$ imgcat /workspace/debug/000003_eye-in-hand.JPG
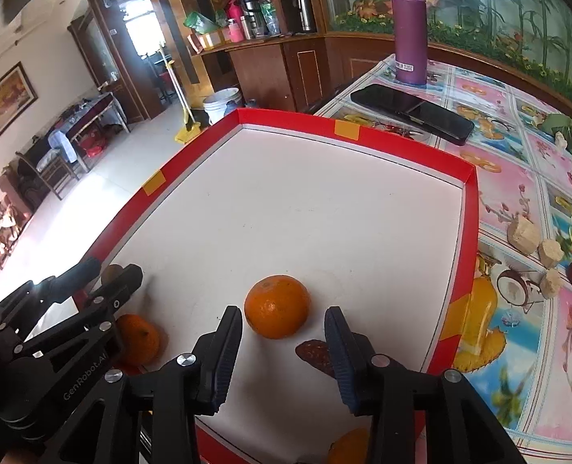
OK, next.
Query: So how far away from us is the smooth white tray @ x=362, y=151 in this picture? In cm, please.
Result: 22.4cm
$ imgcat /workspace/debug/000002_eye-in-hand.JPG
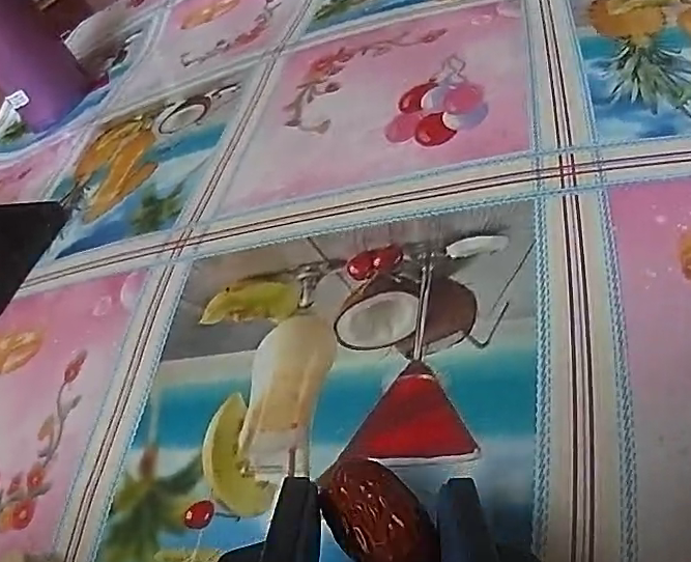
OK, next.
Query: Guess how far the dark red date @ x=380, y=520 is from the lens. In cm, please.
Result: 11.5cm
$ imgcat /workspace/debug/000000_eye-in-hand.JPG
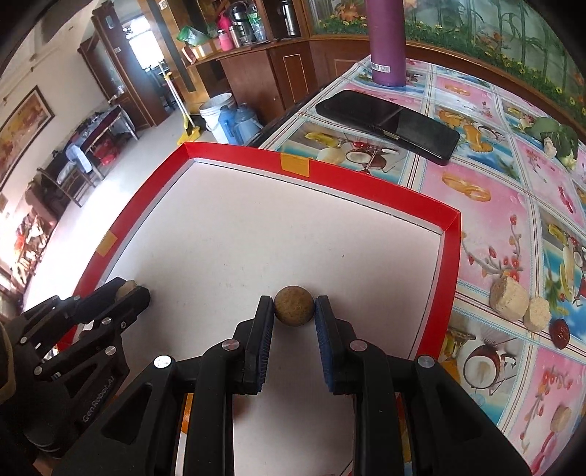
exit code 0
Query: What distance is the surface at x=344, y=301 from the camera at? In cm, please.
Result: 12.7cm
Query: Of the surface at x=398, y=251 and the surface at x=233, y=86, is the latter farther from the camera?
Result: Yes
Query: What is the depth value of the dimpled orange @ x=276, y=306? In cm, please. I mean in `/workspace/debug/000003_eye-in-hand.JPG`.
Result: 11.6cm
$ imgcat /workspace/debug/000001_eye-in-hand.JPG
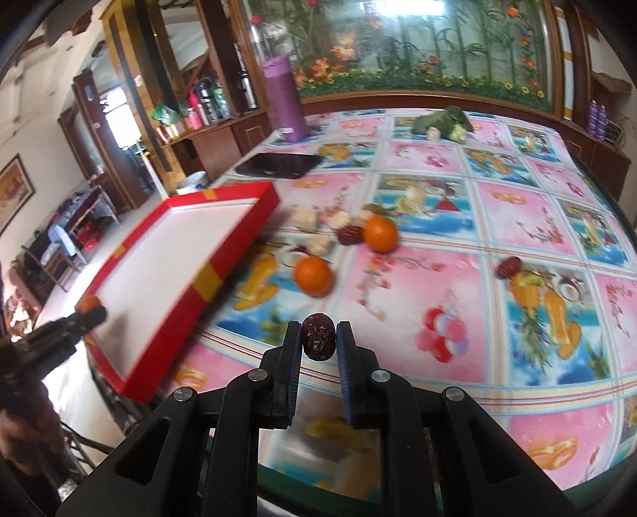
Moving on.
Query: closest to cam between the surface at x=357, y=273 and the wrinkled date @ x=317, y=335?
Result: The wrinkled date @ x=317, y=335
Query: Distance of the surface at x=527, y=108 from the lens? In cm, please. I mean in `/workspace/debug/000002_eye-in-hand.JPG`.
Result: 21.5cm
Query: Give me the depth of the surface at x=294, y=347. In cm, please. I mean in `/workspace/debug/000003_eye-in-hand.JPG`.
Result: 12.9cm
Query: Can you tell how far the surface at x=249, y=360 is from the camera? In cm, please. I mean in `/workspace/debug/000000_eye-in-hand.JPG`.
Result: 7.0cm
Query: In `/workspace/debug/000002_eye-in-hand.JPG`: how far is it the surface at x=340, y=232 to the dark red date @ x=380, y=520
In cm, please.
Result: 11.3cm
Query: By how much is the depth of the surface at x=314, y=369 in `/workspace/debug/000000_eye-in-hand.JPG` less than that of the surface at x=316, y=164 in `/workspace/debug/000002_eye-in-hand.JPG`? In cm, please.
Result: 13.3cm
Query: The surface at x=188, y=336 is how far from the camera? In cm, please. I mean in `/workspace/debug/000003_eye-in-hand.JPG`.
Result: 14.1cm
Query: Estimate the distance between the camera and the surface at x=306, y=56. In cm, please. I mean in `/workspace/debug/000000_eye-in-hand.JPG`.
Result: 97.1cm
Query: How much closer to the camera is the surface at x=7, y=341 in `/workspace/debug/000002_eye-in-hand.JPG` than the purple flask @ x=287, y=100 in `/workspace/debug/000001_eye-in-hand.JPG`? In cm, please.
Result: 19.9cm
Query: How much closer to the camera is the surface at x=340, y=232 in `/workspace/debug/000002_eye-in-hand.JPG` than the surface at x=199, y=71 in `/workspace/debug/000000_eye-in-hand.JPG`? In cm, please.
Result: 111.7cm
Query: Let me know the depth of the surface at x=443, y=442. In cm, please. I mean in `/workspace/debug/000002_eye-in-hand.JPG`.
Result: 14.5cm
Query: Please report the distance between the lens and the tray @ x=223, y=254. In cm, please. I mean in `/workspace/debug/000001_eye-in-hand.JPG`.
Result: 20.8cm
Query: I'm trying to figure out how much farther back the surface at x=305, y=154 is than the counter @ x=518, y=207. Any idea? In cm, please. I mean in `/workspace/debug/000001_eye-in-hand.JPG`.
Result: 22.6cm
